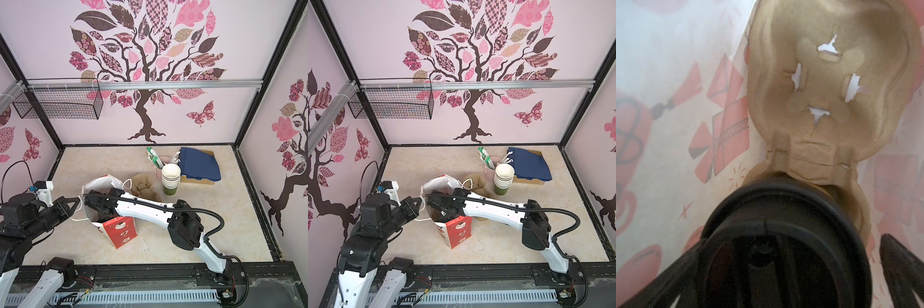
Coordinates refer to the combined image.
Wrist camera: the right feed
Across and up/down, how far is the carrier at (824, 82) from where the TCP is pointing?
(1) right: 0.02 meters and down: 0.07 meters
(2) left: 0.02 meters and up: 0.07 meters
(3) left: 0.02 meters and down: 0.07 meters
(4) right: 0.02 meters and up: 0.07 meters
(4) right: 0.02 meters and up: 0.07 meters
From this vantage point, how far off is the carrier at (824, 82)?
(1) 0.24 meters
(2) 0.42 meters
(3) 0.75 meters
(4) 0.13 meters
(4) 0.13 meters
